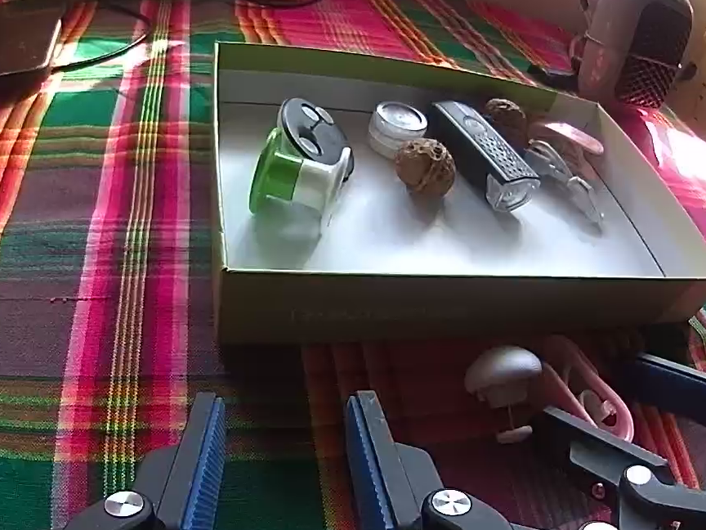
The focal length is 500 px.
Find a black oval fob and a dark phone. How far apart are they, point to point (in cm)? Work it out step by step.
Black oval fob: pixel (308, 127), depth: about 20.7 cm
Dark phone: pixel (4, 52), depth: about 24.6 cm
Difference in the image plane: about 19.1 cm
Depth difference = 24.6 - 20.7 = 3.9 cm
Distance = sqrt(difference in the image plane^2 + depth difference^2) = sqrt(19.1^2 + 3.9^2) = 19.5 cm
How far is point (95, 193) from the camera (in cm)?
19.7
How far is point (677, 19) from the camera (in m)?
0.280
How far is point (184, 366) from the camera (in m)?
0.152
